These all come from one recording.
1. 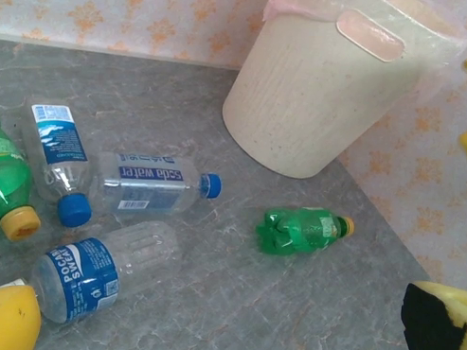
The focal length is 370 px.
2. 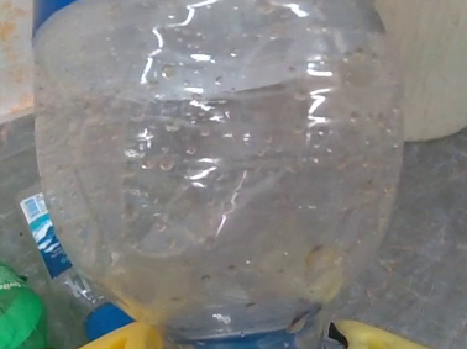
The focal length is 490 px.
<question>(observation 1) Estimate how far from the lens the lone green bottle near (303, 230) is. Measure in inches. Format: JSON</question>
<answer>{"estimate_in": 18.8}</answer>
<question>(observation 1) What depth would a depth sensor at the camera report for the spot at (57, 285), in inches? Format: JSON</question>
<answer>{"estimate_in": 11.3}</answer>
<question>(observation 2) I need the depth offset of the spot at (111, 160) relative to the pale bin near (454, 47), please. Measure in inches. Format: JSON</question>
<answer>{"estimate_in": -14.3}</answer>
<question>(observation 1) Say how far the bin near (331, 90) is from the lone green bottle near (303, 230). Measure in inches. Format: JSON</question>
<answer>{"estimate_in": 7.6}</answer>
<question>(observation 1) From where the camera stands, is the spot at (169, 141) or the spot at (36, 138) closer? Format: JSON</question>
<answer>{"estimate": "spot at (36, 138)"}</answer>
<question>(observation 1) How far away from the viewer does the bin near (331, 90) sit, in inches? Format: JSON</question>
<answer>{"estimate_in": 20.2}</answer>
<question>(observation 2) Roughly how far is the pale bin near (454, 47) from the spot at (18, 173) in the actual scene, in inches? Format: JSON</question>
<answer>{"estimate_in": 17.1}</answer>
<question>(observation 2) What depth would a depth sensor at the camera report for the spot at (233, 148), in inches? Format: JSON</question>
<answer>{"estimate_in": 2.5}</answer>
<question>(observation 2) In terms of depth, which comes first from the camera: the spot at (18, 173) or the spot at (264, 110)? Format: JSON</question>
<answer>{"estimate": "spot at (264, 110)"}</answer>
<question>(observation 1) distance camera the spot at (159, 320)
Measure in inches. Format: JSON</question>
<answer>{"estimate_in": 14.5}</answer>
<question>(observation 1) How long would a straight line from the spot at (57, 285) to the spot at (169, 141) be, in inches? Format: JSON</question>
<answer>{"estimate_in": 11.9}</answer>
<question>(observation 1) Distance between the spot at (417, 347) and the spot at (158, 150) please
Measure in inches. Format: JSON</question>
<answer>{"estimate_in": 18.5}</answer>
